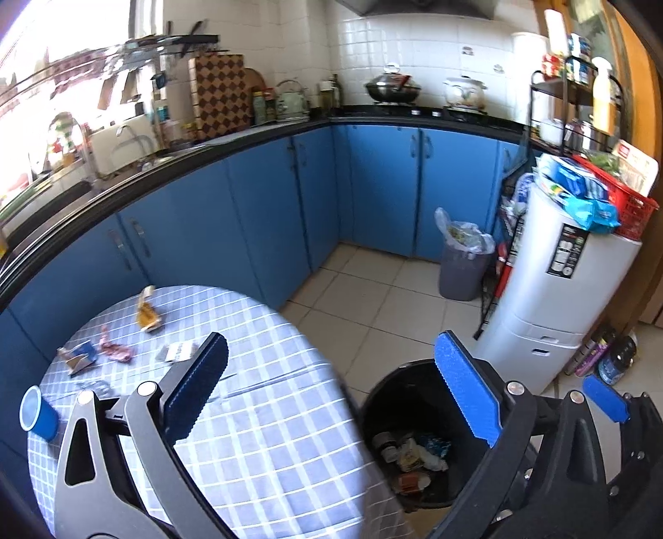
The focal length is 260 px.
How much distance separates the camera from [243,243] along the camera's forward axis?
34.09 inches

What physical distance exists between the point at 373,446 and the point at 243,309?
0.366 meters

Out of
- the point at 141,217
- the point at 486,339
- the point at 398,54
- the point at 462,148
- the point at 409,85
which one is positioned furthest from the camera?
the point at 398,54

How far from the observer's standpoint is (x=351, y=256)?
1.531 m

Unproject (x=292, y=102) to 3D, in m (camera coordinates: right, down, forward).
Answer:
(-0.219, -0.949, 1.242)

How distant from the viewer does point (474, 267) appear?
1007 mm

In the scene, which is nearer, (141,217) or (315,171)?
(141,217)

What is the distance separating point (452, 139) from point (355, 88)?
35.15 inches

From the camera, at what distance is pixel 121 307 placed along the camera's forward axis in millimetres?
375

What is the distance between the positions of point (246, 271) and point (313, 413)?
2.482 feet

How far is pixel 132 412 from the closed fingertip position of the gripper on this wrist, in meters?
0.100

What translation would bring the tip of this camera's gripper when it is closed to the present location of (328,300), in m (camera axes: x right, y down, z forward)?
(-0.010, 0.128, 1.114)

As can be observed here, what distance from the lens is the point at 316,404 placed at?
242 mm

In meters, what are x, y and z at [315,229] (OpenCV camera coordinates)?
(-0.074, -0.191, 1.299)

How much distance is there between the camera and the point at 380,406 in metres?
0.368

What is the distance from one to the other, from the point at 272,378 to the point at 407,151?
1152 millimetres

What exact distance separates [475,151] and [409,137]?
0.320 metres

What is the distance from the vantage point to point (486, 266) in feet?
3.338

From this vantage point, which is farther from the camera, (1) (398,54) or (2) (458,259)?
(1) (398,54)

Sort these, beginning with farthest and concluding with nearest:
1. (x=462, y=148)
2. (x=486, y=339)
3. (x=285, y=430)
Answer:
(x=462, y=148), (x=486, y=339), (x=285, y=430)

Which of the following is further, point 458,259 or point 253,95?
point 253,95

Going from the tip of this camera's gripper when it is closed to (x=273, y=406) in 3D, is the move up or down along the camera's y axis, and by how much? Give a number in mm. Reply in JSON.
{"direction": "down", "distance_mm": 115}

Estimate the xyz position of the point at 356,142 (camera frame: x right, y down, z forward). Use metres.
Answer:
(0.134, -0.634, 1.185)

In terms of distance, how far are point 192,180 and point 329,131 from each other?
2.699 feet

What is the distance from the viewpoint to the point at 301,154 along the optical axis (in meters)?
1.029

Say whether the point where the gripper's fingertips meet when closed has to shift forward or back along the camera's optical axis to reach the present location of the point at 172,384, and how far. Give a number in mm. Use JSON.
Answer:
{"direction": "back", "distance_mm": 64}

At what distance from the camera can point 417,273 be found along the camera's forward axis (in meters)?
1.360
